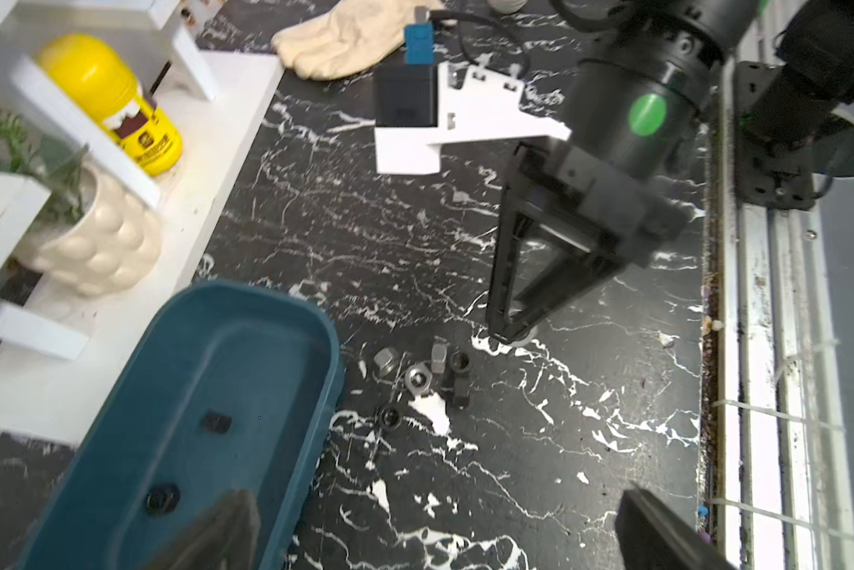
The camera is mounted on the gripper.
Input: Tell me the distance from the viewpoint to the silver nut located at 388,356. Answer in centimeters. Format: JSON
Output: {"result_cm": 33.4}
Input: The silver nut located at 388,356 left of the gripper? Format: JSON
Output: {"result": true}
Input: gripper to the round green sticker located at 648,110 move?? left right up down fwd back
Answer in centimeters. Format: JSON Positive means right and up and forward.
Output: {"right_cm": 9.2, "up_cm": 7.7, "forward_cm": 12.3}
